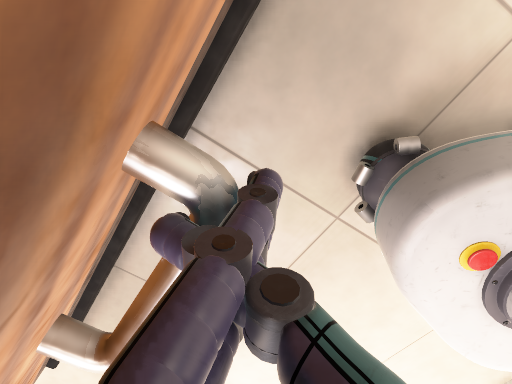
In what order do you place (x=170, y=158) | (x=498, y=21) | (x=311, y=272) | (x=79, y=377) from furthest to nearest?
1. (x=79, y=377)
2. (x=311, y=272)
3. (x=498, y=21)
4. (x=170, y=158)

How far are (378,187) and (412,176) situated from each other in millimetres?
78

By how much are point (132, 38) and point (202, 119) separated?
0.523 meters

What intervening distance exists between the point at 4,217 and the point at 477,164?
1.457 ft

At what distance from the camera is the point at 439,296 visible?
42.7 centimetres

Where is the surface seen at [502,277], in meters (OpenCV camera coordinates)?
(0.318, 0.110, 0.394)

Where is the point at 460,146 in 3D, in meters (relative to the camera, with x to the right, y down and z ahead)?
(0.278, -0.062, 0.415)

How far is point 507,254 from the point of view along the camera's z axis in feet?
1.256

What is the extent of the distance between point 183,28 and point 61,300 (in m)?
0.212

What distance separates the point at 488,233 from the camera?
14.60 inches

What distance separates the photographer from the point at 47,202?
0.303 feet

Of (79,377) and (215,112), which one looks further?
(79,377)

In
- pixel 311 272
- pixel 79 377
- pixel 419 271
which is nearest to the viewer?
pixel 419 271

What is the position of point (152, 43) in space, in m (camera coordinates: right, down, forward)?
(-0.034, -0.049, 0.100)

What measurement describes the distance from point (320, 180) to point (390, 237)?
0.238 meters

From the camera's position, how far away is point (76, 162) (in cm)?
9.6

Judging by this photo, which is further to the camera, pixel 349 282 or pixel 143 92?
pixel 349 282

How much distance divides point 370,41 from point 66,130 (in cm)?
54.5

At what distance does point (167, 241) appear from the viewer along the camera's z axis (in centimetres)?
7.5

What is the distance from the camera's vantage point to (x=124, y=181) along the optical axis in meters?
0.194

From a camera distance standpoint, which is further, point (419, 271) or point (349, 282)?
point (349, 282)

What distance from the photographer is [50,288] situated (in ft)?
0.544

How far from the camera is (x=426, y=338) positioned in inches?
33.78
